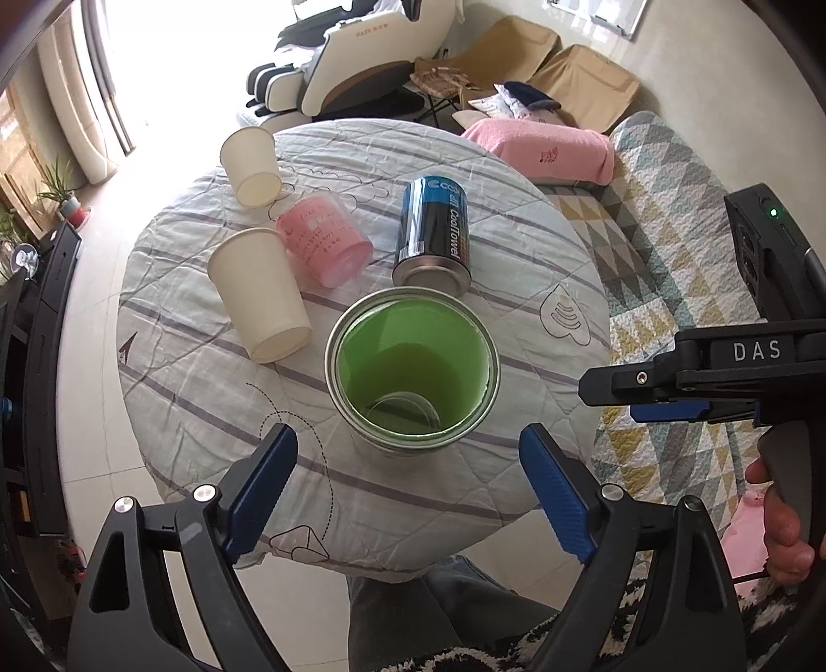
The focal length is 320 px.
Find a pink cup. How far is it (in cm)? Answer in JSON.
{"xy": [326, 248], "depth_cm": 23.5}
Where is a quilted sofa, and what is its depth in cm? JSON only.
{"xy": [671, 248], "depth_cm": 77.0}
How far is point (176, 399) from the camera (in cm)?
21.1
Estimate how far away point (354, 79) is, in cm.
124.0
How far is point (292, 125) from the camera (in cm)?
136.7
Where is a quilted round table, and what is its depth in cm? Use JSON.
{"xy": [517, 259], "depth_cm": 31.3}
